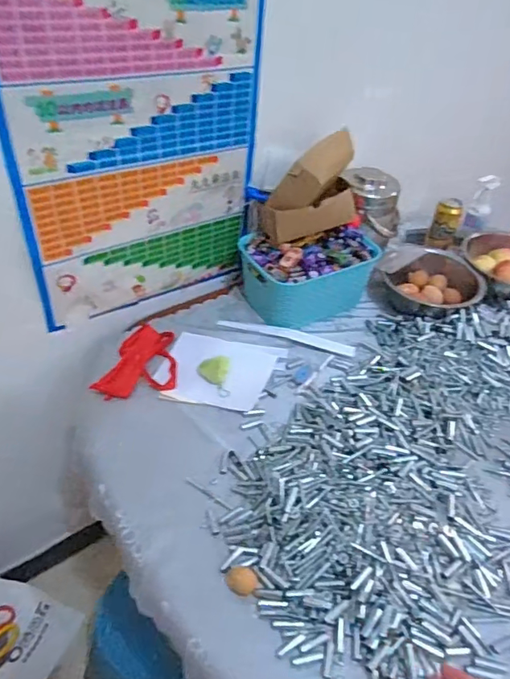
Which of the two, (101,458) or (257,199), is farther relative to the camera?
(257,199)

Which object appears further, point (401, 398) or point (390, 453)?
point (401, 398)

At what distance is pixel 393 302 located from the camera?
113.1cm

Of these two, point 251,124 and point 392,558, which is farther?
point 251,124

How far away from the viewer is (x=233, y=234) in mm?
1118

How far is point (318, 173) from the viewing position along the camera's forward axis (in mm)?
939

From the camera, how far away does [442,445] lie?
866 mm

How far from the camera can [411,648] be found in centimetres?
63.2

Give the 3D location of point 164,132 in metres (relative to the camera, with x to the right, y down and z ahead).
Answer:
(-0.160, -0.366, 0.879)

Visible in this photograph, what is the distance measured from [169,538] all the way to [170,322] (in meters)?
0.471

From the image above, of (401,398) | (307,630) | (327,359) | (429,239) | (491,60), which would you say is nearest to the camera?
(307,630)

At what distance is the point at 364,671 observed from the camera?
0.617 meters

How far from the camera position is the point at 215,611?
26.18 inches

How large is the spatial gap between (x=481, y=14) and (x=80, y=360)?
5.481 ft

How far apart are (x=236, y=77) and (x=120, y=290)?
46.3cm

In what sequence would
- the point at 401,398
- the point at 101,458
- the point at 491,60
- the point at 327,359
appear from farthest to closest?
the point at 491,60
the point at 327,359
the point at 401,398
the point at 101,458

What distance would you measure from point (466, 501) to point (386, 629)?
0.253 meters

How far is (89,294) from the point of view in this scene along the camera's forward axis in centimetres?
98.0

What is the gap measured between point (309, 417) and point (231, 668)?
406mm

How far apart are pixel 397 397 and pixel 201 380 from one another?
369 millimetres

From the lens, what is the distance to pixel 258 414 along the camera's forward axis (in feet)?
3.000

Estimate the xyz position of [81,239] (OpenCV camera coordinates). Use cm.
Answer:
(-31.1, -18.0, 90.0)

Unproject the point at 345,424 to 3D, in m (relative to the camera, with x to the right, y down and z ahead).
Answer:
(0.159, 0.149, 0.873)
